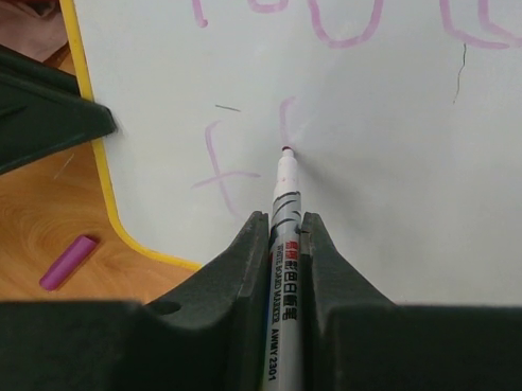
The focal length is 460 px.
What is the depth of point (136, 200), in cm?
23.3
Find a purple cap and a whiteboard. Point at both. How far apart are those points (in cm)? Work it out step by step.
Purple cap: pixel (82, 247), depth ≈ 29.4 cm
Whiteboard: pixel (498, 65), depth ≈ 15.4 cm
Gap across the image ≈ 22.8 cm
Depth gap = 29.4 - 15.4 = 14.0 cm
Distance = √(gap across the image² + depth gap²) = √(22.8² + 14.0²) = 26.8 cm
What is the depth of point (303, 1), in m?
0.16
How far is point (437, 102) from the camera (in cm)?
16.7
